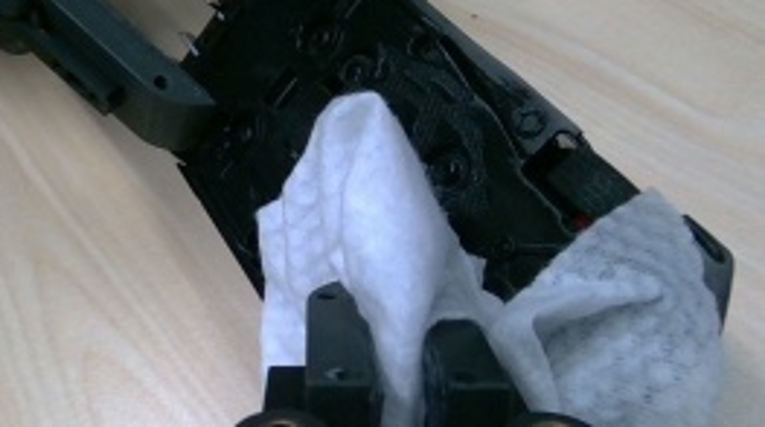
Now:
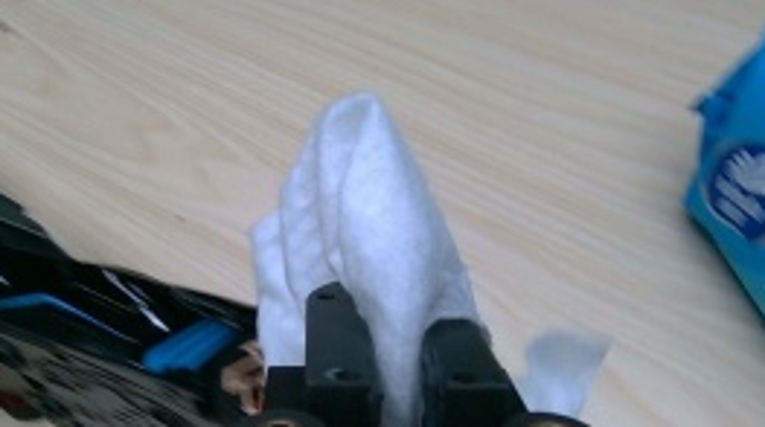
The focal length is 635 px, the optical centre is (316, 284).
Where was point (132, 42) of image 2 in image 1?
out of view
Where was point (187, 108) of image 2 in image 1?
out of view
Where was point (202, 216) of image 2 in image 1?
[501, 14]
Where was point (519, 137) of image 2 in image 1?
out of view
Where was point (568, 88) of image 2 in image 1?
out of view
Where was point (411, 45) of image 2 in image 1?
out of view
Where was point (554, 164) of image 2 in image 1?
out of view
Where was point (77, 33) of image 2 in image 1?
out of view
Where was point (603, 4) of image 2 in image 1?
out of view
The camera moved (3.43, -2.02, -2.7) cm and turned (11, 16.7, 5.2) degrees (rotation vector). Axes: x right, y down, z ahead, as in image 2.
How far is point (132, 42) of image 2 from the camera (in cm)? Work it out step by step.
In image 1: out of view, so can't triangulate
Estimated depth: about 32.9 cm
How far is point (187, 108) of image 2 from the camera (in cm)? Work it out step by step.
In image 1: out of view, so can't triangulate
Estimated depth: about 28.7 cm
